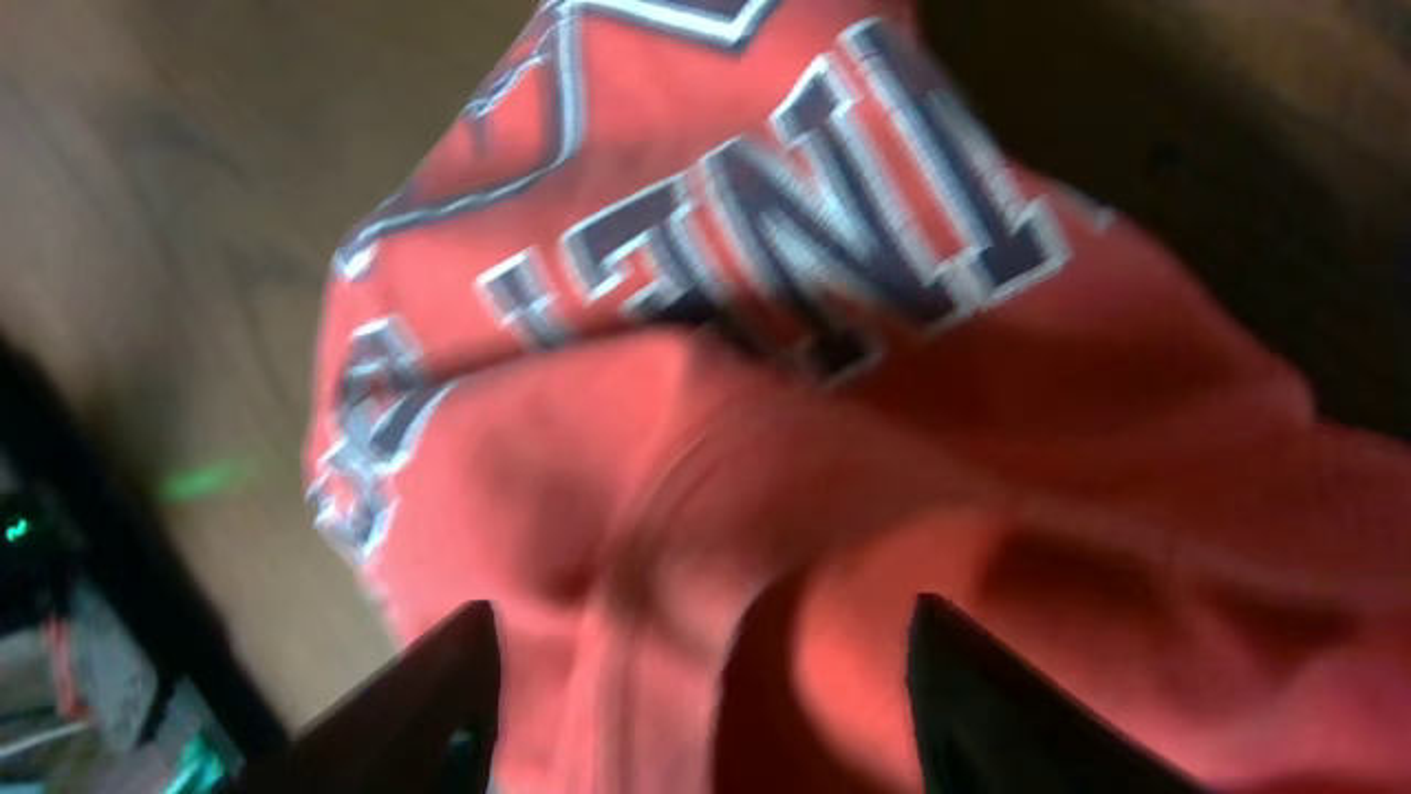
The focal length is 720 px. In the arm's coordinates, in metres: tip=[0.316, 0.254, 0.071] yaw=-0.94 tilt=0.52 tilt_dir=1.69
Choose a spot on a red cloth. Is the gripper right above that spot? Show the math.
Red cloth: at (1002, 431)
Going straight down, the gripper lands at: (720, 632)
Offset right in the image ≈ 0.033 m
Offset up in the image ≈ 0.028 m
Image right, in the arm's axes = (cos(yaw), sin(yaw)) = (cos(-0.94), sin(-0.94)) = (0.590, -0.808)
Image up, in the arm's axes = (-sin(yaw), cos(yaw)) = (0.808, 0.590)
Move = offset right * image right + offset up * image up = 0.033 * (0.590, -0.808) + 0.028 * (0.808, 0.590) = (0.042, -0.010) m
New position = tip + move = (0.316, 0.254) + (0.042, -0.010) = (0.358, 0.244) m
Length of the move = sqrt(0.042^2 + (-0.010)^2) = 0.043 m
Lined up (within 0.02 m)? 0.043 >= 0.02, so no
